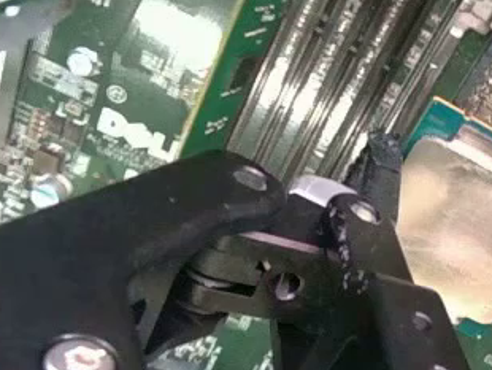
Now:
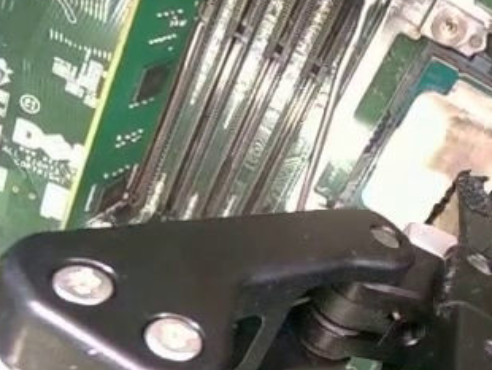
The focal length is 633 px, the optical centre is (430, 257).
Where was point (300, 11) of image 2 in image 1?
[378, 8]
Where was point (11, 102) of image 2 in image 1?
[99, 92]
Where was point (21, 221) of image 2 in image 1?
hidden
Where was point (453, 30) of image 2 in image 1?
out of view
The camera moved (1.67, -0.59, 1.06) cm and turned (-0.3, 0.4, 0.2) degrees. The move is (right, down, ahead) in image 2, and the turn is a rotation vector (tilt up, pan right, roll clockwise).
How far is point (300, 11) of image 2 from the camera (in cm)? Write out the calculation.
Same point in image 1: (378, 8)
Lens distortion: small
Corrected for the turn = (378, 8) rotated by (0.3, -0.4, -0.2) degrees = (373, 4)
Disparity in x = 373 - 300 = 73 px
Pixels from centre = 373 - 430 = -57 px
Depth = (focal length · move right - pixels from centre · move ahead) / disparity = (633 · 1.67 - (-57) · 1.06) / 73 = (1057.11 - (-60.42)) / 73 = 1117.53 / 73 = 15.3 cm
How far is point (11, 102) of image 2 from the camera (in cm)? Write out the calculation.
Same point in image 1: (99, 92)
Lens distortion: too large to triangulate
Depth ≈ 16.9 cm
